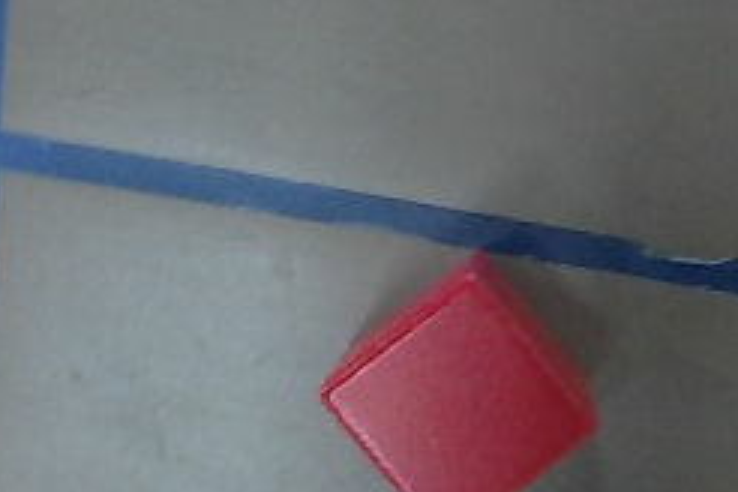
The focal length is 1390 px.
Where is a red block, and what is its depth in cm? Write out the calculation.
Location: (463, 400)
Opposite edges: (396, 315), (529, 482)
Apparent size = √((529 - 396)² + (482 - 315)²) = 213 px
Real size ≈ 5.1 cm
Distance = focal length × real size / apparent size = 1390 × 5.1 / 213 = 33.3 cm
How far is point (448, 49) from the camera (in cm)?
36.2
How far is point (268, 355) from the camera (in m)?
0.38
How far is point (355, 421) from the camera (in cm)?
33.2
